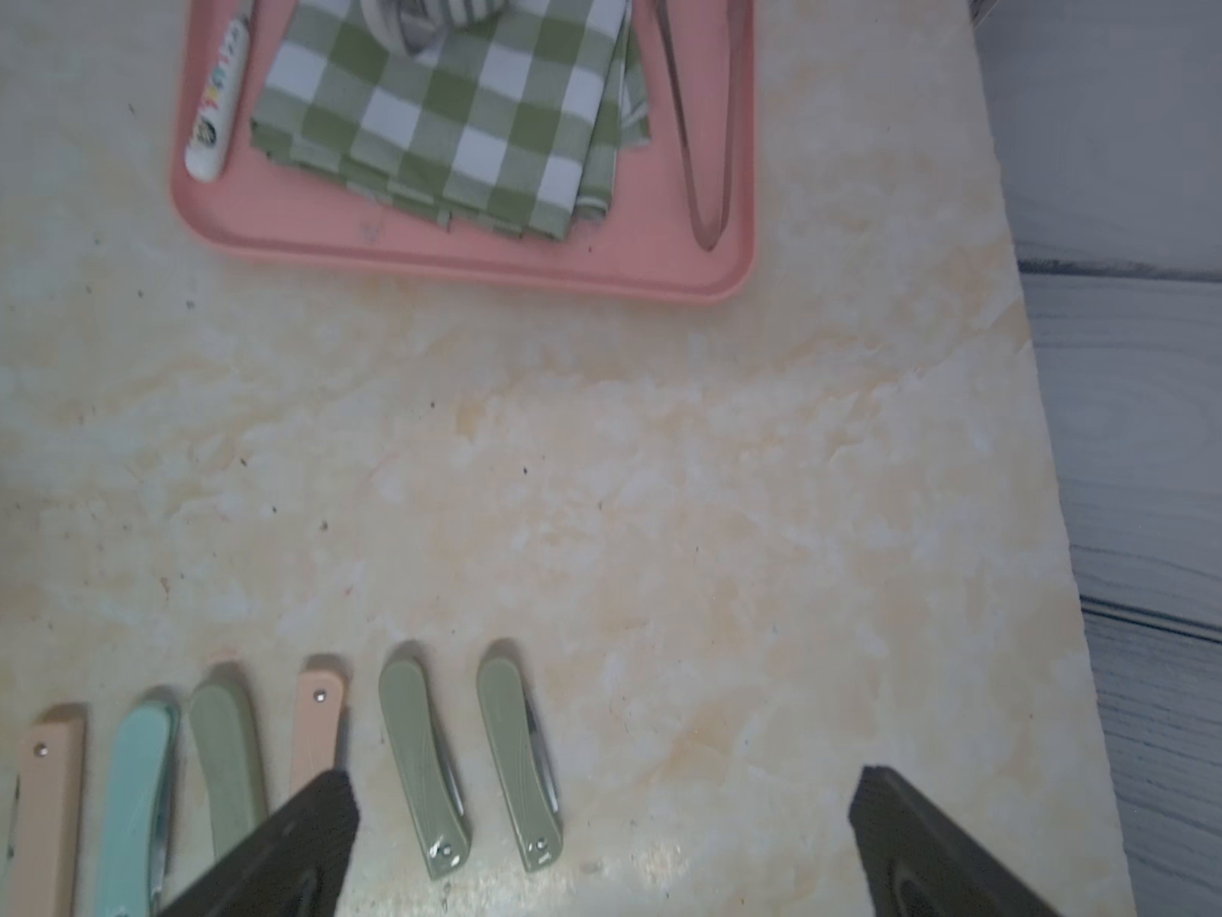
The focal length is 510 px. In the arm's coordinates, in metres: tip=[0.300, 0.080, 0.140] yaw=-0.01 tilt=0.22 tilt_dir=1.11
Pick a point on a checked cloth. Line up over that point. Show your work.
Checked cloth: at (458, 119)
Going straight down, the gripper lands at: (583, 513)
Gap right in the image: about -0.047 m
Gap up in the image: about 0.149 m
Image right, in the arm's axes = (cos(yaw), sin(yaw)) = (cos(-0.01), sin(-0.01)) = (1.000, -0.010)
Image up, in the arm's axes = (-sin(yaw), cos(yaw)) = (0.010, 1.000)
Move = gap right * image right + gap up * image up = -0.047 * (1.000, -0.010) + 0.149 * (0.010, 1.000) = (-0.046, 0.149) m
Target = tip + move = (0.300, 0.080) + (-0.046, 0.149) = (0.254, 0.229) m
Length of the move = sqrt((-0.046)^2 + 0.149^2) = 0.156 m
Lined up before the move (within 0.02 m)? 0.156 >= 0.02, so no
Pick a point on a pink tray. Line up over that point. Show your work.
Pink tray: at (458, 254)
Going straight down, the gripper lands at: (583, 513)
Gap right in the image: about -0.050 m
Gap up in the image: about 0.103 m
Image right, in the arm's axes = (cos(yaw), sin(yaw)) = (cos(-0.01), sin(-0.01)) = (1.000, -0.010)
Image up, in the arm's axes = (-sin(yaw), cos(yaw)) = (0.010, 1.000)
Move = gap right * image right + gap up * image up = -0.050 * (1.000, -0.010) + 0.103 * (0.010, 1.000) = (-0.049, 0.103) m
Target = tip + move = (0.300, 0.080) + (-0.049, 0.103) = (0.251, 0.183) m
Length of the move = sqrt((-0.049)^2 + 0.103^2) = 0.114 m
Lined up before the move (within 0.02 m)? 0.114 >= 0.02, so no
